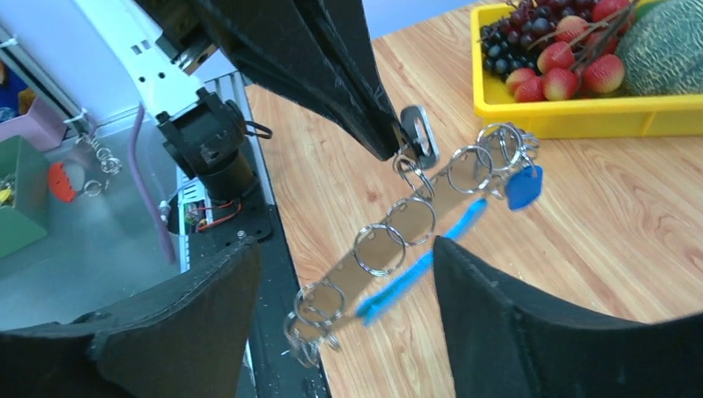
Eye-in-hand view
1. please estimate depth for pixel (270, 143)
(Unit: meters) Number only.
0.568
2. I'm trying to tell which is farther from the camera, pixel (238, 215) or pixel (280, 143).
pixel (280, 143)
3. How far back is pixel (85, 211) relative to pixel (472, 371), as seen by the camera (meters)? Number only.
0.442
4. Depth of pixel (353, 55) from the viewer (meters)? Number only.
0.132
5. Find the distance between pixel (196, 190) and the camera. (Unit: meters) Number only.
0.530
